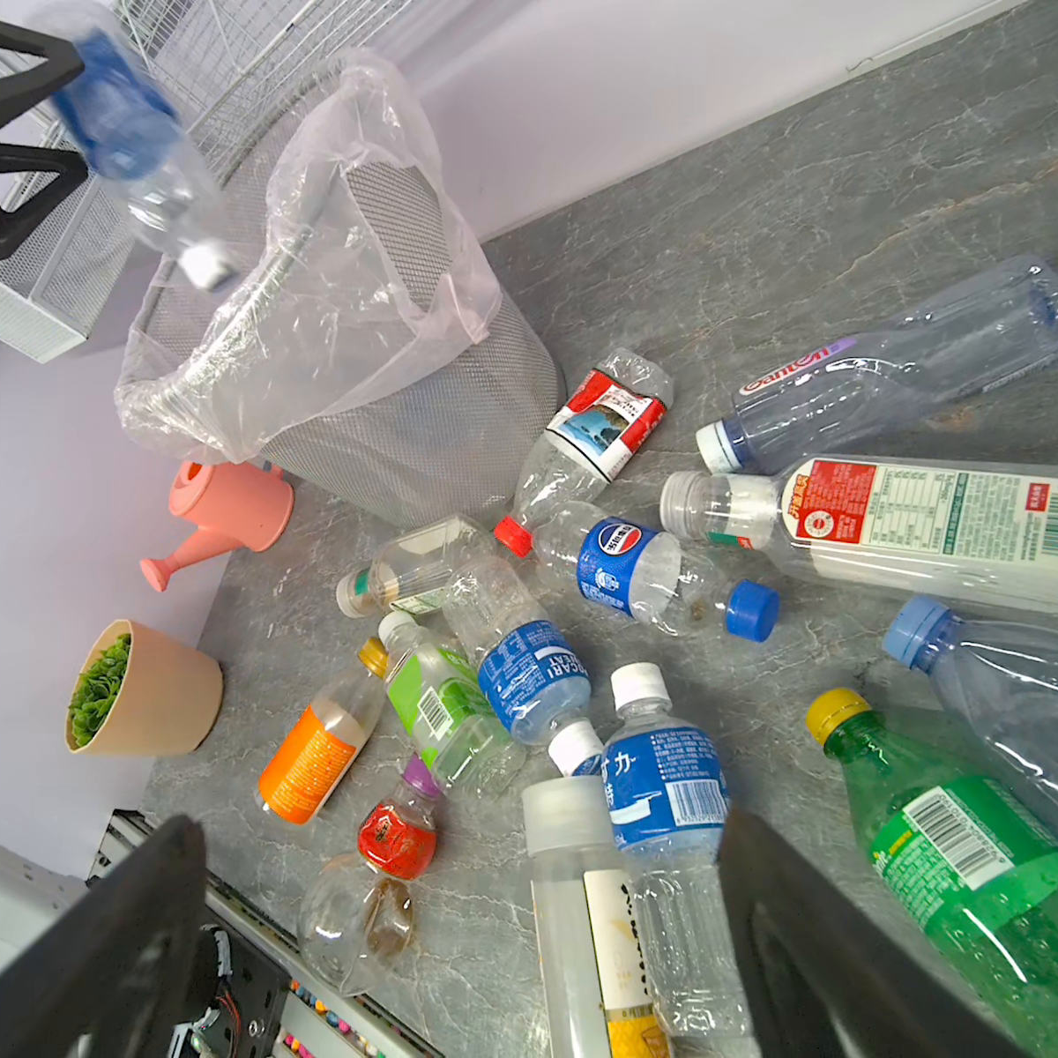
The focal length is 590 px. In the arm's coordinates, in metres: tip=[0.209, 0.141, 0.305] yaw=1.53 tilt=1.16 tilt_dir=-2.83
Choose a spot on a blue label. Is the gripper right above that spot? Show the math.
Blue label: pixel (666, 791)
Where the gripper would land: (838, 889)
Offset right in the picture ≈ -0.054 m
Offset up in the picture ≈ 0.040 m
Picture right, in the arm's axes = (cos(yaw), sin(yaw)) = (cos(1.53), sin(1.53)) = (0.041, 0.999)
Picture up, in the arm's axes = (-sin(yaw), cos(yaw)) = (-0.999, 0.041)
Move = offset right * picture right + offset up * picture up = -0.054 * (0.041, 0.999) + 0.040 * (-0.999, 0.041) = (-0.042, -0.052) m
Goal = tip + move = (0.209, 0.141) + (-0.042, -0.052) = (0.167, 0.089) m
Distance to move = sqrt((-0.042)^2 + (-0.052)^2) = 0.067 m
Lined up (within 0.02 m)? 0.067 >= 0.02, so no
